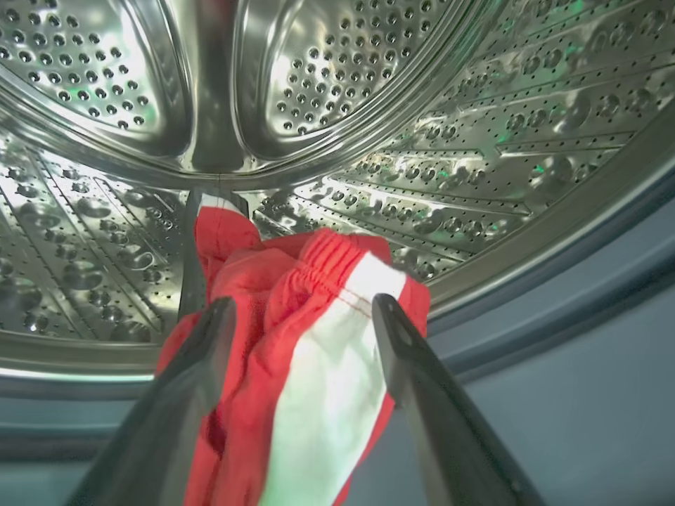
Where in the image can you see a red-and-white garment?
[315, 380]

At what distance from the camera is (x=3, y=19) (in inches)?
9.77

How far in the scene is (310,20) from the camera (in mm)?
301

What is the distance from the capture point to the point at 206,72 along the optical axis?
30.7 centimetres

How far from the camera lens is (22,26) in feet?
0.827

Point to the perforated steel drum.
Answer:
[75, 106]
